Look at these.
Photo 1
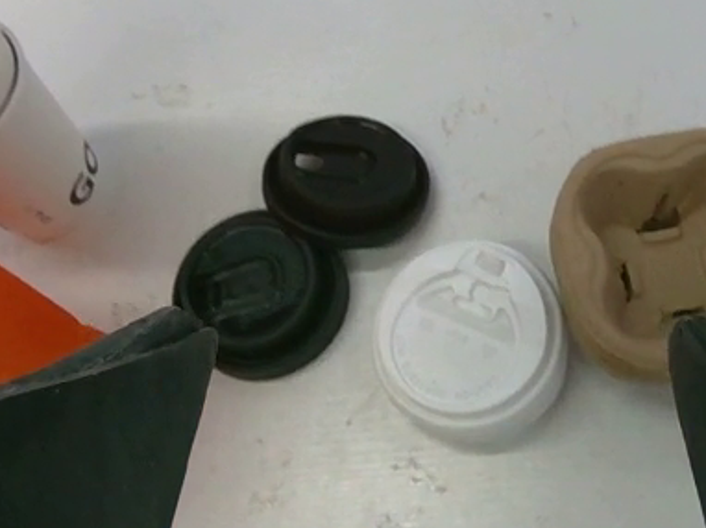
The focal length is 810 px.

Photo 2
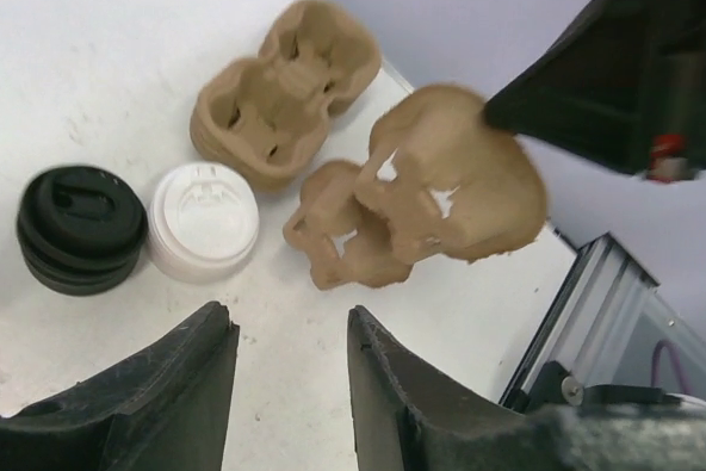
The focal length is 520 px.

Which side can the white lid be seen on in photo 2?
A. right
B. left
B
